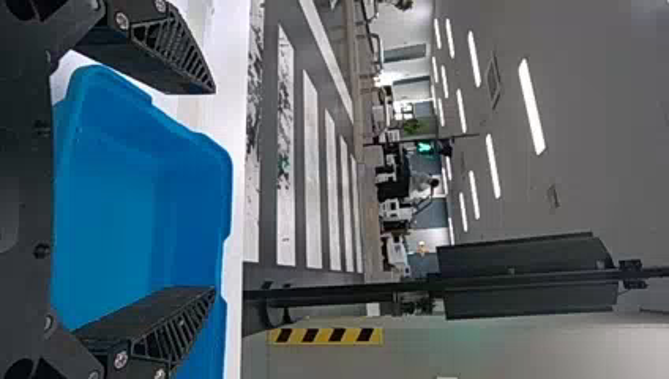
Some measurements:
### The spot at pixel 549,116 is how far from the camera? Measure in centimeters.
376.3 centimeters

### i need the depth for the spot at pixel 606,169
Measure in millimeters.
2906 millimeters

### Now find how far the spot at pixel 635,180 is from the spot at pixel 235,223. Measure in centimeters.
316.2 centimeters

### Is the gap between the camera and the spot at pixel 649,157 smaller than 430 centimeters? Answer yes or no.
yes

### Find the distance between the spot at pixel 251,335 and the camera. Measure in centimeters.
217.8 centimeters

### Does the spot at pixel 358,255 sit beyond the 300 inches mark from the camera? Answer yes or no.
no

